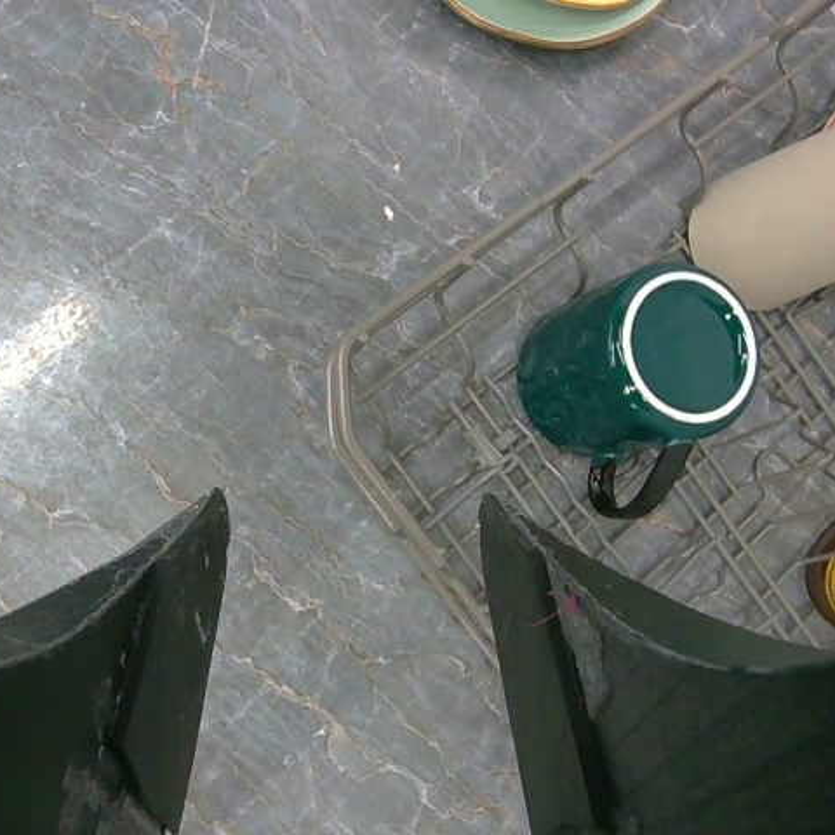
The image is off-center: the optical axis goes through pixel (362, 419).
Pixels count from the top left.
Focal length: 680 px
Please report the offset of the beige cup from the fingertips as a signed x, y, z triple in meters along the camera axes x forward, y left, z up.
(0.172, -0.216, 0.126)
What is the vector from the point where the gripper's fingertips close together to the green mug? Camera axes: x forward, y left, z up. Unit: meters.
(0.147, -0.123, 0.046)
